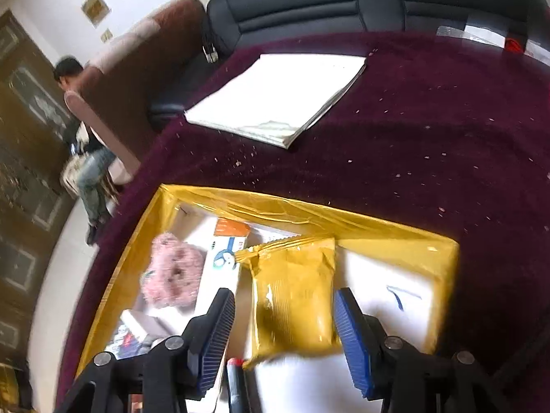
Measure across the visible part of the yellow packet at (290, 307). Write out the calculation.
Actual size: about 6.7 cm
Edges: (284, 238), (295, 353)
Size in pixels = sqrt((295 - 284)^2 + (353 - 238)^2) = 116 px
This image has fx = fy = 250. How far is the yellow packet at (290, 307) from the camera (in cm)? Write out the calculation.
Distance from the camera = focal length * actual size / size in pixels = 250 * 6.7 / 116 = 14.4 cm
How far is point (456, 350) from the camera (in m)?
0.110
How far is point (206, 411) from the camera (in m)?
0.138
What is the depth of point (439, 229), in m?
0.146
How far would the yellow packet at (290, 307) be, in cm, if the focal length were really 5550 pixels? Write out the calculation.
Distance from the camera = focal length * actual size / size in pixels = 5550 * 6.7 / 116 = 320.6 cm
